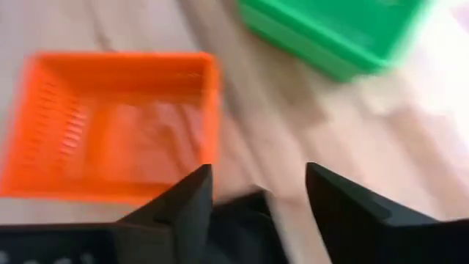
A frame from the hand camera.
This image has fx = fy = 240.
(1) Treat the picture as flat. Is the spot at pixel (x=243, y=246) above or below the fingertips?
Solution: Below.
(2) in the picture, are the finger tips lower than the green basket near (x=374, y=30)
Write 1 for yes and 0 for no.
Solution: 1.
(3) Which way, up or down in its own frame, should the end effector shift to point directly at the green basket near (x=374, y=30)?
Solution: Up.
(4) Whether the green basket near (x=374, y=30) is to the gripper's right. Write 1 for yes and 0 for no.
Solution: 1
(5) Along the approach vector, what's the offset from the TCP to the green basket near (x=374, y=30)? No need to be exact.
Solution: Approx. 18 centimeters.
